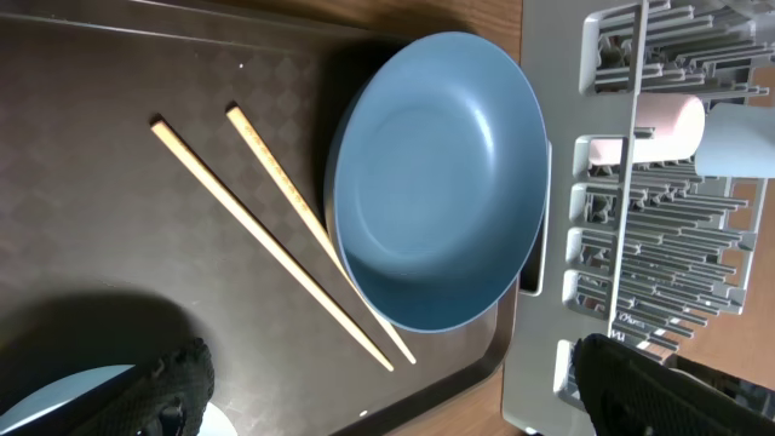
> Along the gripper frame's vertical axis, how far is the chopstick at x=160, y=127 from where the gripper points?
It's 2.7 cm up in the gripper's frame.
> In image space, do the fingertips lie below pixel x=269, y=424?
No.
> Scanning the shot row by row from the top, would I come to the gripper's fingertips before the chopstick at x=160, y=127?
No.
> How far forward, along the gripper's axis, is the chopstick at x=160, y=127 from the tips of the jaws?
About 12.5 cm, forward only.
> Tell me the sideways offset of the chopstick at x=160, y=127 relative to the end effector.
It's 11.5 cm left.
